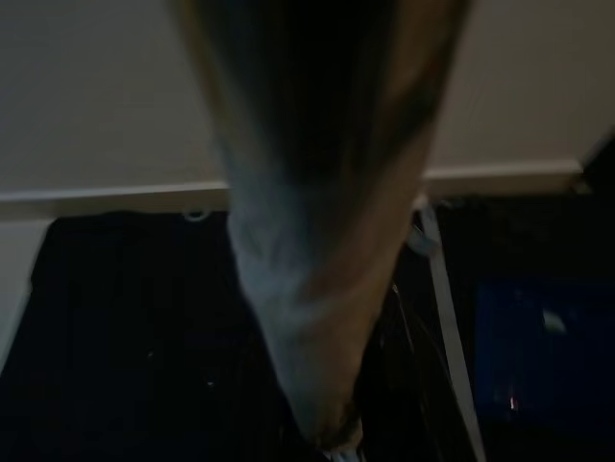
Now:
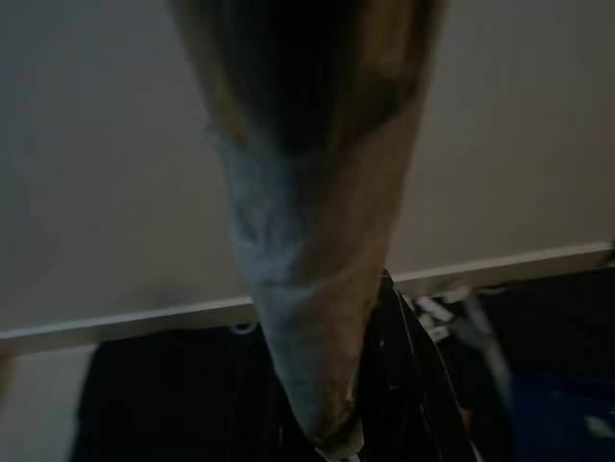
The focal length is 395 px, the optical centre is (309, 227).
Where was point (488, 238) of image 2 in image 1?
[448, 142]
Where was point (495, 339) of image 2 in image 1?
[444, 249]
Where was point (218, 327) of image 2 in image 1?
[171, 214]
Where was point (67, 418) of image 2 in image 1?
[19, 282]
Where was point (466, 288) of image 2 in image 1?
[424, 197]
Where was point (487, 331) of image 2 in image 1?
[437, 241]
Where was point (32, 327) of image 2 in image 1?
out of view
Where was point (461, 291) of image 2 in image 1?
[419, 200]
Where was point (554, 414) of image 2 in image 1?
[488, 323]
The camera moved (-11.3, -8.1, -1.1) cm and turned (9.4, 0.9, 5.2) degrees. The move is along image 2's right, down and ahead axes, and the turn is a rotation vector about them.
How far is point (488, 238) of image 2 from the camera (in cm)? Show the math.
Same point in image 1: (448, 142)
Lens distortion: small
With the camera's turn undone = (448, 142) rotated by (-9.4, -0.9, -5.2) degrees = (433, 197)
Parallax in x = 433 − 488 = -55 px
Pixels from centre = 433 − 309 = 124 px
Depth = (focal length × move right − pixels from centre × move ahead) / parallax = (395 × (-11.3) − 124 × (-1.1)) / (-55) = (-4463.5 − (-136.4)) / (-55) = -4327.1 / (-55) = 78.7 cm
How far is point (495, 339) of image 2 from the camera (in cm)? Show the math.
Same point in image 1: (444, 249)
Lens distortion: small
With the camera's turn undone = (444, 249) rotated by (-9.4, -0.9, -5.2) degrees = (444, 302)
Parallax in x = 444 − 495 = -51 px
Pixels from centre = 444 − 309 = 135 px
Depth = (focal length × move right − pixels from centre × move ahead) / parallax = (395 × (-11.3) − 135 × (-1.1)) / (-51) = (-4463.5 − (-148.5)) / (-51) = -4315 / (-51) = 84.6 cm
